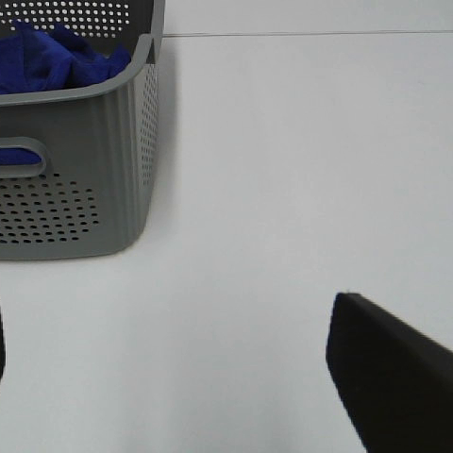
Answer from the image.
In image terms, the vertical direction the grey perforated plastic basket at (16, 208) must move to reach the plush royal-blue towel at (25, 57) is up.
The sideways direction that takes the gripper away from the grey perforated plastic basket at (16, 208) is right.
From the plush royal-blue towel at (25, 57), the jaws are off to the right as seen in the photo.
